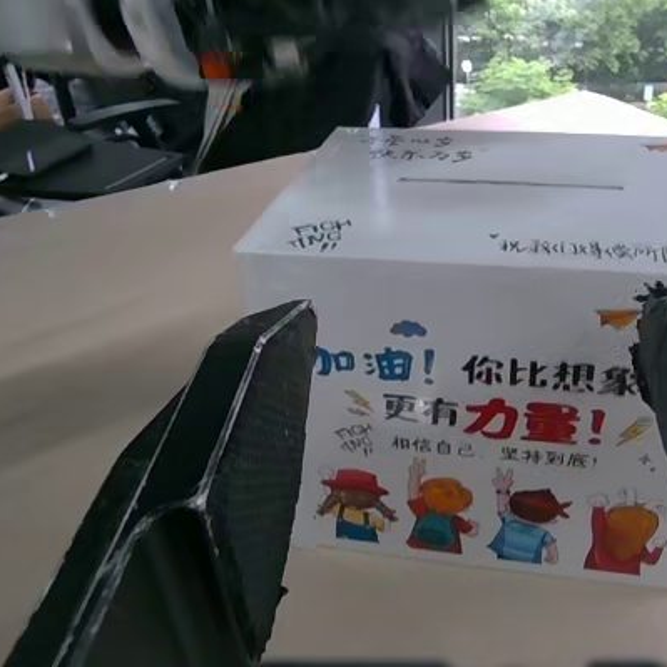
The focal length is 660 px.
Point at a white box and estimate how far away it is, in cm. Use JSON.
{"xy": [473, 266], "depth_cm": 19.5}
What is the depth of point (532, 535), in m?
0.248
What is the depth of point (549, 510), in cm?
23.9
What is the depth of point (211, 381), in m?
0.073
